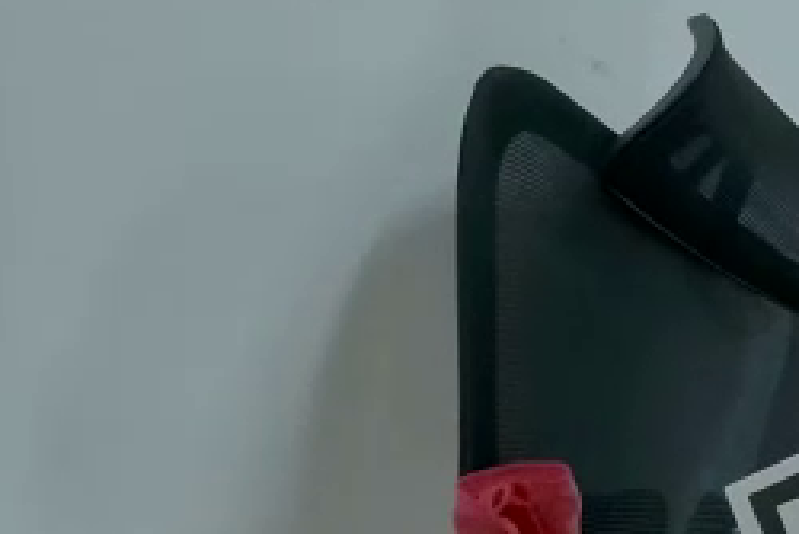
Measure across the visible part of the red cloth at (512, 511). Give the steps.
True size: about 6.8 cm
Opposite edges: (455, 511), (580, 511)
Apparent size = 580 - 455 = 125 px
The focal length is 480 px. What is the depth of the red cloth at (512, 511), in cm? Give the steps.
Distance = focal length * true size / apparent size = 480 * 6.8 / 125 = 26.1 cm
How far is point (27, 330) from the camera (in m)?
0.30
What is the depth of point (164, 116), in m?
0.31
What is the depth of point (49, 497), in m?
0.32
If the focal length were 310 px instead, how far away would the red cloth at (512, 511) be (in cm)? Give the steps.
Distance = focal length * true size / apparent size = 310 * 6.8 / 125 = 16.9 cm
